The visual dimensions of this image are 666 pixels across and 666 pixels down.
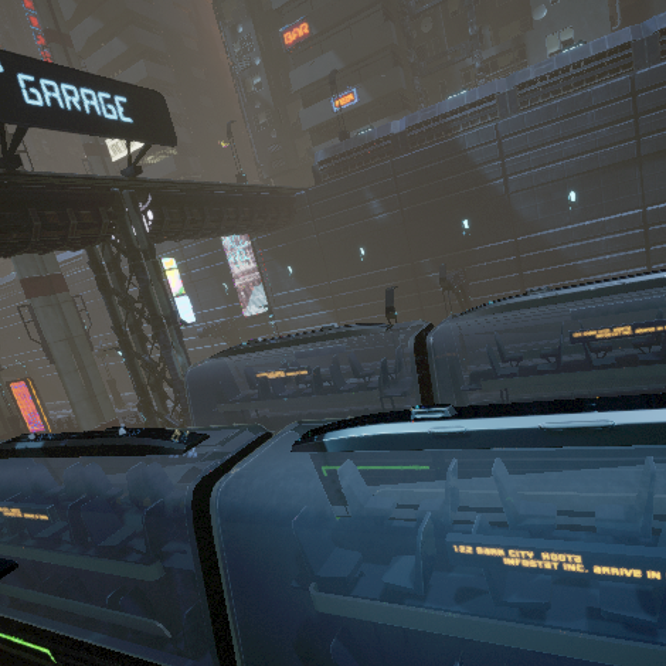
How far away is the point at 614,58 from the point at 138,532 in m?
27.2

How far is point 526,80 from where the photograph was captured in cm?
2375

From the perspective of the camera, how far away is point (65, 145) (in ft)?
227

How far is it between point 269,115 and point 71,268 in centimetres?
2326

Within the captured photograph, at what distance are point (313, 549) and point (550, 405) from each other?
3150 millimetres

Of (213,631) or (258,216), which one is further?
(258,216)

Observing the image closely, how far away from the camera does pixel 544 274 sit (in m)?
24.8

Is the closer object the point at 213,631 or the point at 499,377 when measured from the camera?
the point at 213,631

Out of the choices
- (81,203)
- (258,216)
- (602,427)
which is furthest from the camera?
(258,216)

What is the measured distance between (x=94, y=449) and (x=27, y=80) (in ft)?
41.5

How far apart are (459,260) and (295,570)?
75.7ft

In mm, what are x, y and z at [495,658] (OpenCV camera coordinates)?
(2216, 4441, 5764)

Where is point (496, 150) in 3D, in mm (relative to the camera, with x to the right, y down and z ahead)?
(8681, -9486, 24570)

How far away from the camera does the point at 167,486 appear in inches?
338

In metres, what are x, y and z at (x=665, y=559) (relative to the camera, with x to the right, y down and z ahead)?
(2.38, 1.62, 3.04)

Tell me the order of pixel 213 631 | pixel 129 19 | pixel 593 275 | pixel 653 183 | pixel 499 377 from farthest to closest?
pixel 129 19 > pixel 593 275 > pixel 653 183 > pixel 499 377 > pixel 213 631

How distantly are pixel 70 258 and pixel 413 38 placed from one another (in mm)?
34794

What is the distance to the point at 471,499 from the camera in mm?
6078

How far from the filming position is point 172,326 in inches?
822

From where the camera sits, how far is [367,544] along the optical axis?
616cm

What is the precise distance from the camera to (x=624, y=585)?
388 cm

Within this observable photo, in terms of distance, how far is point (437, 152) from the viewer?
2596 centimetres

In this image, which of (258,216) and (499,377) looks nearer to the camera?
(499,377)
